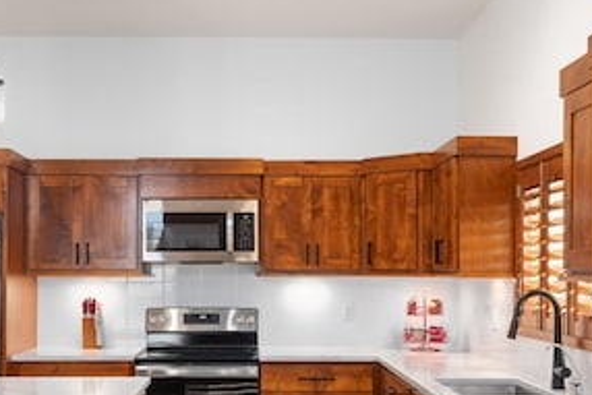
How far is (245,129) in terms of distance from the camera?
540 centimetres

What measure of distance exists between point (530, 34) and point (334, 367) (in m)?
2.14

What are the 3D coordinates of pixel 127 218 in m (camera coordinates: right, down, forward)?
(-1.08, 0.14, 4.98)

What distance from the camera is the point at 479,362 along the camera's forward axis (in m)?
4.38

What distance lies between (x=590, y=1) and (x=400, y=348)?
8.79 feet

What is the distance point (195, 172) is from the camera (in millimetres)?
5023

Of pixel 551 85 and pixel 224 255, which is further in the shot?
pixel 224 255

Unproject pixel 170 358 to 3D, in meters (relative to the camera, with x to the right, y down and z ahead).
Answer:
(-0.79, 1.01, 4.83)

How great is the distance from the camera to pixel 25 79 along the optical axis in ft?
17.4

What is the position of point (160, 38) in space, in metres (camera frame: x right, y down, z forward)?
(-0.93, -1.07, 5.40)

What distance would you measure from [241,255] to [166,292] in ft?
2.11

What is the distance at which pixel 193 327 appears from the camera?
5176mm

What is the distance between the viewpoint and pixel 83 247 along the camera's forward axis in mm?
4956

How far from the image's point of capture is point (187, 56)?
540 centimetres

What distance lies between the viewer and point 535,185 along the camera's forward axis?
3.93m

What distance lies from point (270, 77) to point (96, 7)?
4.16ft

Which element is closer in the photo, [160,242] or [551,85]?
[551,85]

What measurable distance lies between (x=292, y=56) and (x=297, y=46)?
0.08 metres

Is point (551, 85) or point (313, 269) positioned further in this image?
point (313, 269)

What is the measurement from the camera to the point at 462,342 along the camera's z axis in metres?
5.16

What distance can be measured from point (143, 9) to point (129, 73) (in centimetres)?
68
